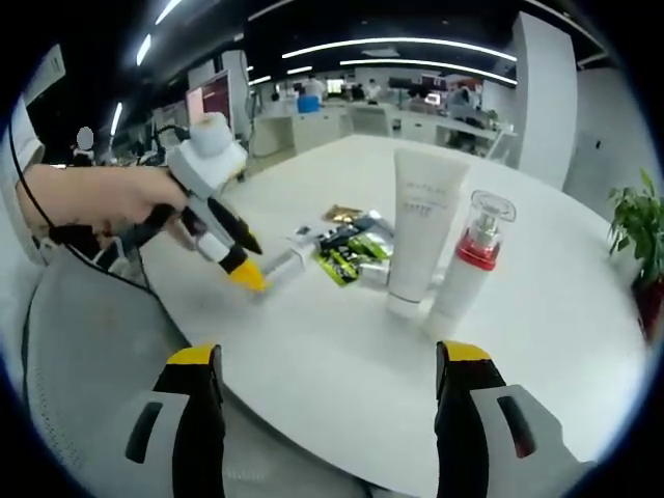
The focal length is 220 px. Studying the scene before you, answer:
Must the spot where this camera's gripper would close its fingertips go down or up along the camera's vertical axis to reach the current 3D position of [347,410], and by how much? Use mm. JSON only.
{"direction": "down", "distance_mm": 99}

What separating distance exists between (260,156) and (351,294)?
142.27 inches

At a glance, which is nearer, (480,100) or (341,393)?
(341,393)

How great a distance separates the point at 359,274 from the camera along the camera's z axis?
1.013 feet

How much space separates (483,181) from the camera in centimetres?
57.4

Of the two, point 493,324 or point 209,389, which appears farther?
point 493,324

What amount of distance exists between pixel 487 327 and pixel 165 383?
317 millimetres

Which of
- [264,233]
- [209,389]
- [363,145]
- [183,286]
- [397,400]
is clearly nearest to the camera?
[209,389]

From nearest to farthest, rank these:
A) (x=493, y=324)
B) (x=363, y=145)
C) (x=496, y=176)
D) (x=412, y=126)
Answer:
(x=493, y=324) → (x=496, y=176) → (x=363, y=145) → (x=412, y=126)

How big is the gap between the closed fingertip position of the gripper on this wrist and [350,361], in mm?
107

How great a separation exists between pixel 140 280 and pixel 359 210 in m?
0.49

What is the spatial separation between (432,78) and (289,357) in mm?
5056

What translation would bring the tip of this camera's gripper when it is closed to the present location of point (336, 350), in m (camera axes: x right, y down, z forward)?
(-0.002, 0.054, 0.097)

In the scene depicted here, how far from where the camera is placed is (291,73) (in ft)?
12.25

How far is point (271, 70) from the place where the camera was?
362.1 cm

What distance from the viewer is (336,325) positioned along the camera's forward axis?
0.823 ft

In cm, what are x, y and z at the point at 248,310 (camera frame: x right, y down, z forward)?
(-10.6, 8.0, 27.4)

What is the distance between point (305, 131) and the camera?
256.1 cm

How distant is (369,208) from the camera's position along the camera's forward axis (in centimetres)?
45.5

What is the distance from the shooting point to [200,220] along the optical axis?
194mm

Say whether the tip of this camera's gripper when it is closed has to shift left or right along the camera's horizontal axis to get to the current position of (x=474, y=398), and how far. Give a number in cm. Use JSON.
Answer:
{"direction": "right", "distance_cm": 4.4}

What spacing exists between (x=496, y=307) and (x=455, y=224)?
20.5cm

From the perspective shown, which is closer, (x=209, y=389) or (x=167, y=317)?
(x=209, y=389)

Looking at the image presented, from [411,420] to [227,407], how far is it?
0.19 meters

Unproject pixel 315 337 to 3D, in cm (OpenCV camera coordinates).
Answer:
(-1.4, 10.0, 23.9)

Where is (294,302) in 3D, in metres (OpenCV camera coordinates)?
(-0.044, 0.068, 0.282)

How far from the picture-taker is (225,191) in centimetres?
61.3
